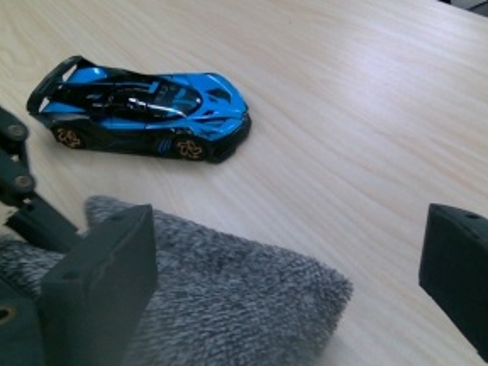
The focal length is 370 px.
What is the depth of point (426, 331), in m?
0.171
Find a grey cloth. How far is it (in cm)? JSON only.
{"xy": [238, 324], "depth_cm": 15.3}
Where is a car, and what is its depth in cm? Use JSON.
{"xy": [109, 109], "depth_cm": 24.7}
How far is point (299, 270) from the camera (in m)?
0.169
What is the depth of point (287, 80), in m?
0.296
